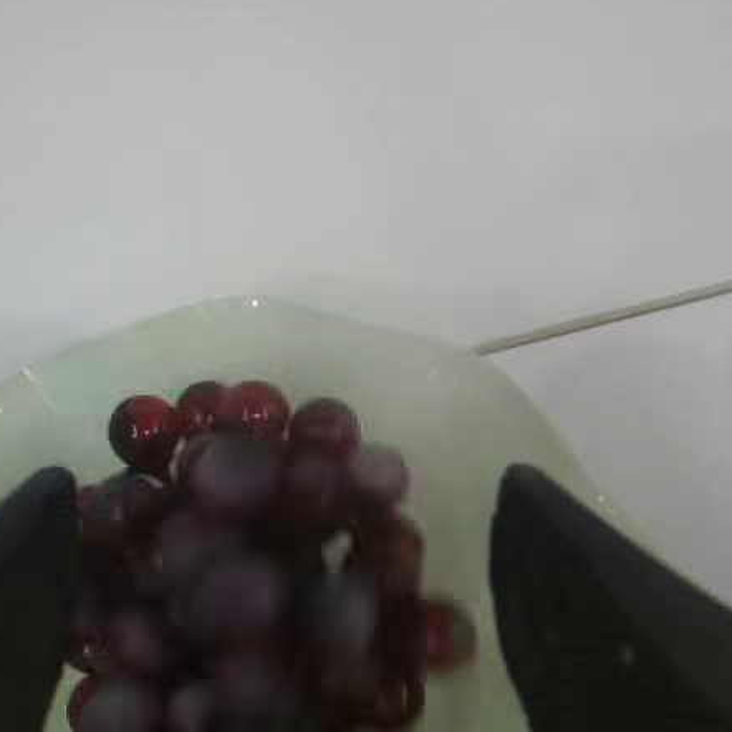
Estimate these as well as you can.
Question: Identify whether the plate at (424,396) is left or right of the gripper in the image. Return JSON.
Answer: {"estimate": "right"}

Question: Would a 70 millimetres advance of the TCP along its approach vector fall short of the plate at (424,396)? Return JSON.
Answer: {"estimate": true}

